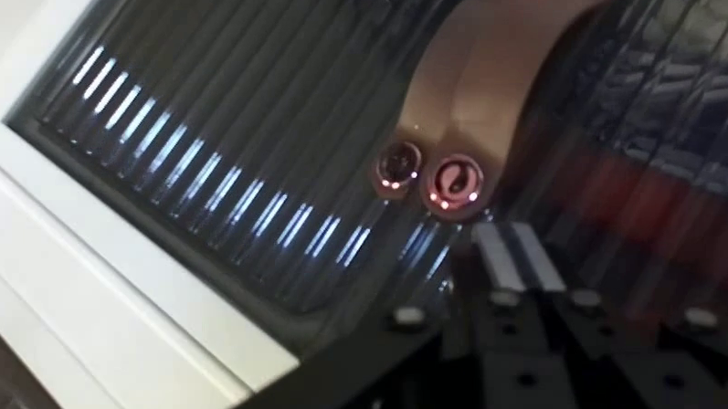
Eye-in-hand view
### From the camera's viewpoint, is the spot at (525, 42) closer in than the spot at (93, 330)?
Yes

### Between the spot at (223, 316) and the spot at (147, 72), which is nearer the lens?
The spot at (223, 316)

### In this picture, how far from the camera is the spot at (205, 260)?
About 9.2 in

